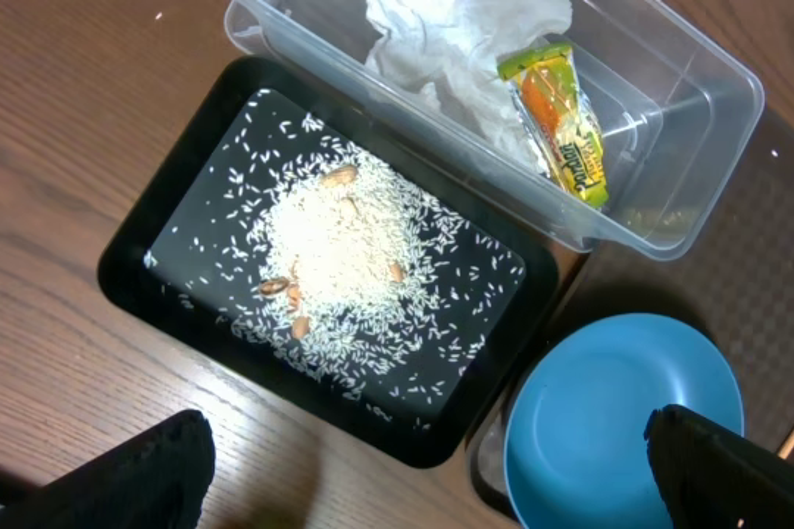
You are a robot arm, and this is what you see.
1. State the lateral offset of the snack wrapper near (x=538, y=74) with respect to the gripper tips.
3.1 inches right
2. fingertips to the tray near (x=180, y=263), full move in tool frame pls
6.9 inches left, 3.0 inches down and 9.2 inches forward
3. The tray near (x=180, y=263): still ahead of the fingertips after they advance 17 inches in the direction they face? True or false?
false
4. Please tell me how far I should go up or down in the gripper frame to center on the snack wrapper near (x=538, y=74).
1.8 inches up
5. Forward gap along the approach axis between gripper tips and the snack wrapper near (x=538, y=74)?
11.1 inches
